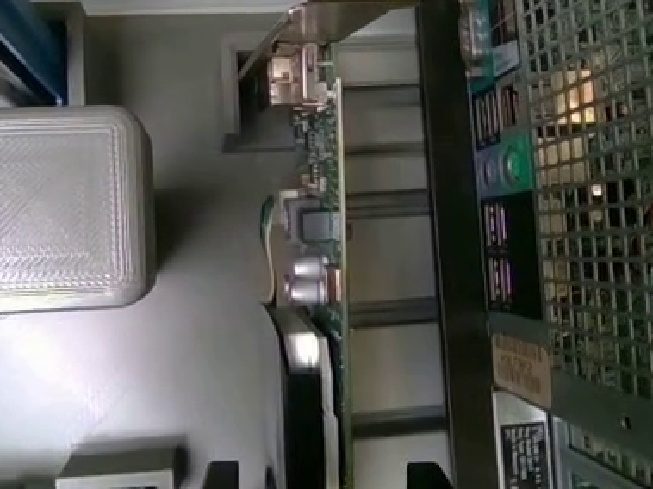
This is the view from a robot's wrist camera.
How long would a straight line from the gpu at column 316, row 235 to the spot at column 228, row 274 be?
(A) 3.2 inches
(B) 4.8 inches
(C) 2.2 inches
(A)

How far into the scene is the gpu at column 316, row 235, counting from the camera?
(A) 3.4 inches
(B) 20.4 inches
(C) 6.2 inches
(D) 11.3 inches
(C)

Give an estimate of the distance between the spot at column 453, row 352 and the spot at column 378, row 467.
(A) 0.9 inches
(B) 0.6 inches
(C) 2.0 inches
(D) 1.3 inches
(C)

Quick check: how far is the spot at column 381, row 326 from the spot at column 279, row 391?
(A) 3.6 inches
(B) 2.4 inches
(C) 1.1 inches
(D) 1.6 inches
(A)

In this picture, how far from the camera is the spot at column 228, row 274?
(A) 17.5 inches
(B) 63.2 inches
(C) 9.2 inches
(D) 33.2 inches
(C)

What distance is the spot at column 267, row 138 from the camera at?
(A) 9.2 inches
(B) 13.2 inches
(A)

